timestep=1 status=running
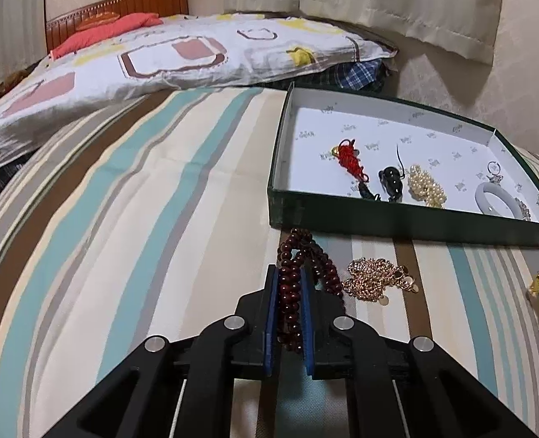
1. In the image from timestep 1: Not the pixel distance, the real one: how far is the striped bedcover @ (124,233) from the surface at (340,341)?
Approximately 0.165 m.
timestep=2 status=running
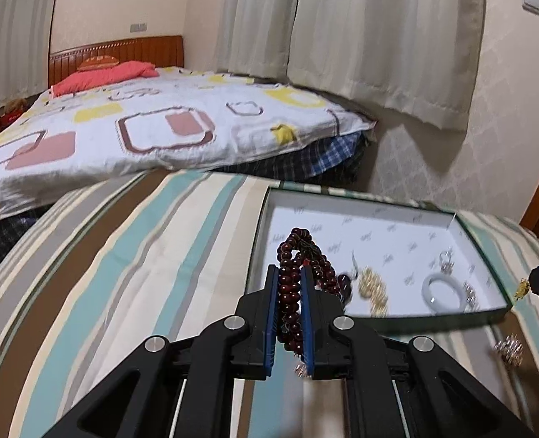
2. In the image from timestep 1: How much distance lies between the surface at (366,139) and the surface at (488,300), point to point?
~0.208 m
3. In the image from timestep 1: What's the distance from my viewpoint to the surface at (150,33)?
0.786 m, roughly.
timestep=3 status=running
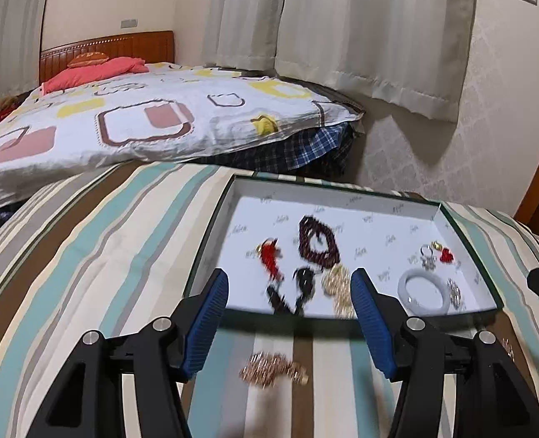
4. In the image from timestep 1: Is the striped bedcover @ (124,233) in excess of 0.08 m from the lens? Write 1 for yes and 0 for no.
1
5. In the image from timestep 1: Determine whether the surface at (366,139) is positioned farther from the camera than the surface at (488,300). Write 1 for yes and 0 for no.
1
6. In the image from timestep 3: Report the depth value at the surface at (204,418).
Maybe 0.138 m.
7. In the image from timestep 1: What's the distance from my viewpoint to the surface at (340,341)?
Roughly 0.069 m.
